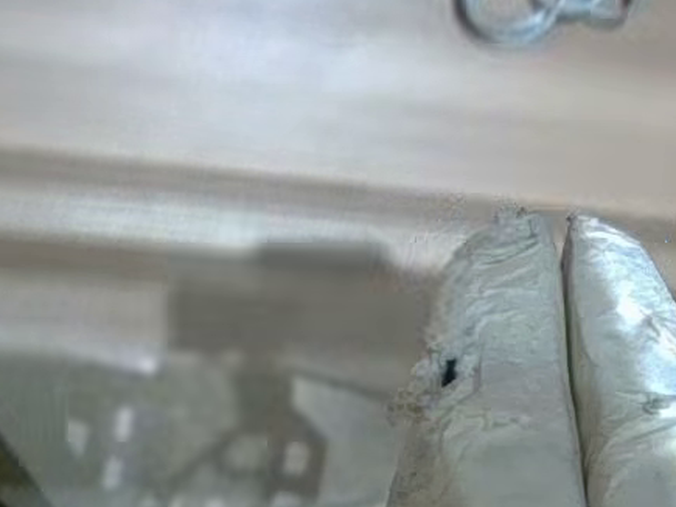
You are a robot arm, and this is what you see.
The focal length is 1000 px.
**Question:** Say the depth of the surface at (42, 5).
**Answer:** 48cm

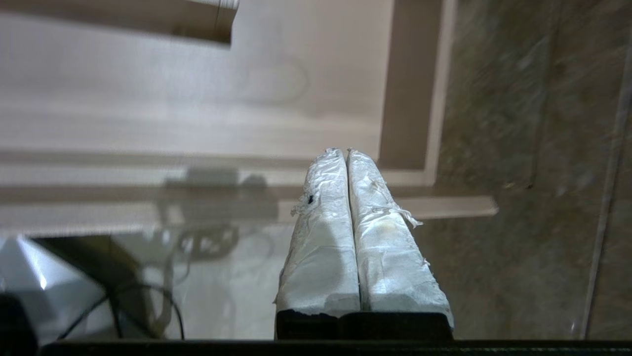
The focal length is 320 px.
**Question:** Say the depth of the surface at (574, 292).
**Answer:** 36cm

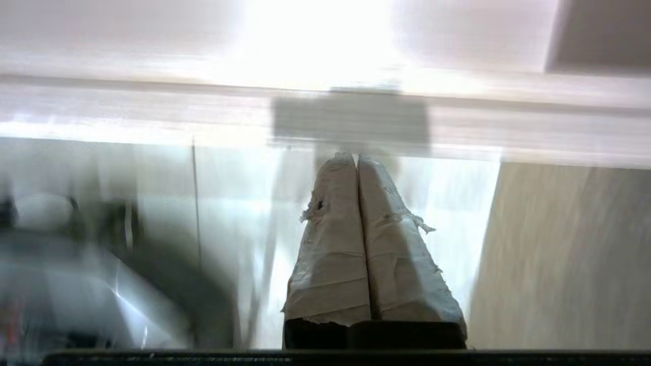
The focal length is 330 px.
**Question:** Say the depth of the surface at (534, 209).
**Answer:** 51cm

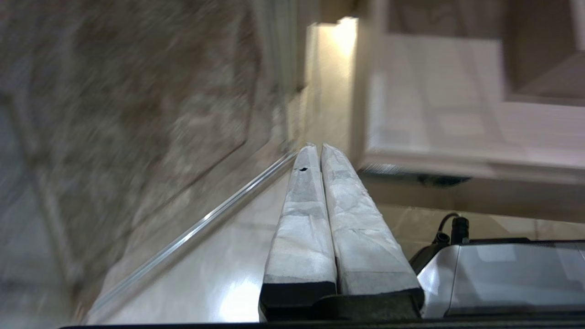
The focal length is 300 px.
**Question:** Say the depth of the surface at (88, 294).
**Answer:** 56cm

